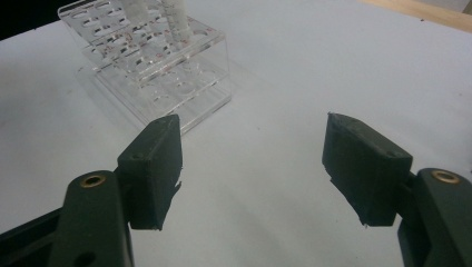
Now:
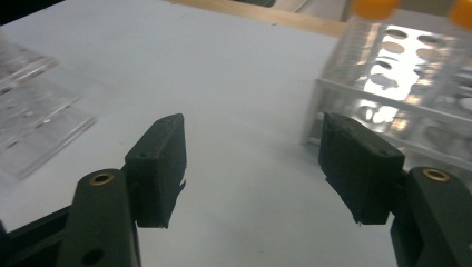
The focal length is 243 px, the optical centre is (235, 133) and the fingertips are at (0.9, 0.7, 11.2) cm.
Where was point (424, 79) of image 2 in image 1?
out of view
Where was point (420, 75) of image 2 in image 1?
out of view
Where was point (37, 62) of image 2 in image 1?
[207, 35]
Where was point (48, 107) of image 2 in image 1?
[198, 80]
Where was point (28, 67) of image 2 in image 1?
[200, 39]
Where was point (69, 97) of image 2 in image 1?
[218, 72]
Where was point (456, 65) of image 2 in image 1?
out of view
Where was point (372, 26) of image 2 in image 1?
out of view
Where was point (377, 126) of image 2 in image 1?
out of view
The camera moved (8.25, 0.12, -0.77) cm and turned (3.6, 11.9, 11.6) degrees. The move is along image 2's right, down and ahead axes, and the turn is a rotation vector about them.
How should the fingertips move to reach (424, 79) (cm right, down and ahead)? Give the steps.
Same point in image 1: out of view, so can't triangulate
Depth ≈ 15.7 cm
Right of the camera ≈ 12.4 cm
Down from the camera ≈ -3.5 cm
From the fingertips = (right, down, depth) - fingertips = (12.4, -3.5, 15.7) - (0.9, 0.7, 11.2) = (11.5, -4.2, 4.5) cm
Is that point where the fingertips would close? no
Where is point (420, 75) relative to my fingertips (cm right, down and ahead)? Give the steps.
Same point in image 1: out of view, so can't triangulate
Depth ≈ 16.1 cm
Right of the camera ≈ 12.4 cm
Down from the camera ≈ -3.9 cm
From the fingertips = (right, down, depth) - fingertips = (12.4, -3.9, 16.1) - (0.9, 0.7, 11.2) = (11.5, -4.6, 4.9) cm
Is that point where the fingertips would close? no
